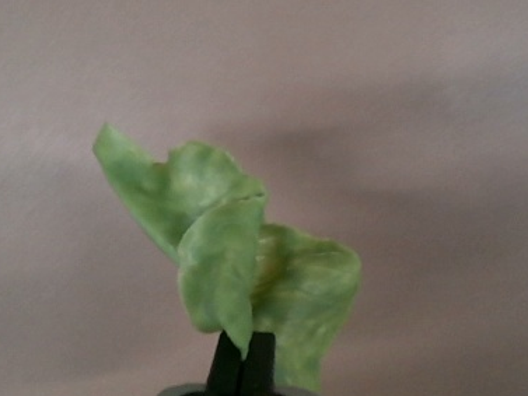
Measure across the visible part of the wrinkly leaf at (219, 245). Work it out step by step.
Physical span ≈ 9.4 cm
Endpoints: (94, 148), (333, 335)
Span in pixels = √((333 - 94)² + (335 - 148)²) = 303 px
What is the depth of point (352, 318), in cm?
33.1
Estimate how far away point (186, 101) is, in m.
0.32
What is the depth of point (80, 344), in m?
0.32
